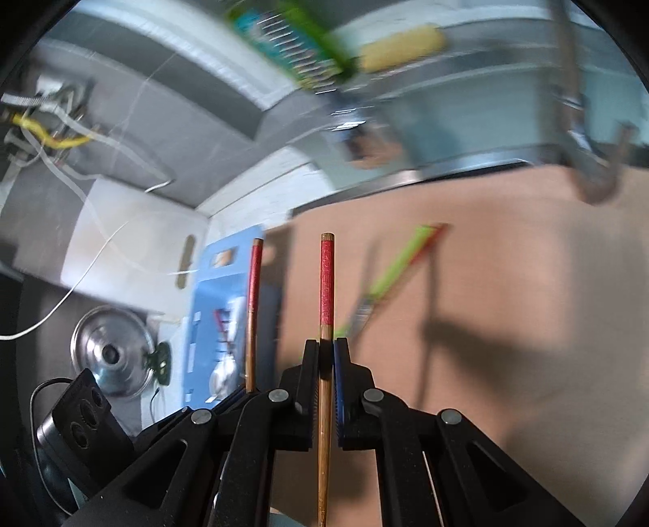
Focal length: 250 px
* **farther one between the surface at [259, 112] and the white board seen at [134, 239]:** The white board seen at [134, 239].
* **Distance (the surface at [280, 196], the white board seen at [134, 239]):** 378 mm.
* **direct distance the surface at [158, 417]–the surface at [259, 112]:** 876 mm.
